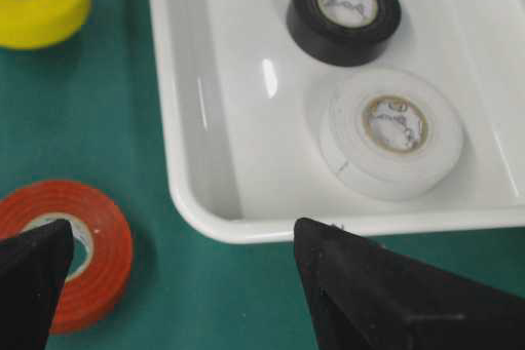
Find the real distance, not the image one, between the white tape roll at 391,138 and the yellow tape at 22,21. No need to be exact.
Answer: Roughly 21 centimetres.
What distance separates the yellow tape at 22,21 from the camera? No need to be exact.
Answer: Somewhere near 33 centimetres.
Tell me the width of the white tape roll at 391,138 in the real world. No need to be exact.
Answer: Close to 7 centimetres.
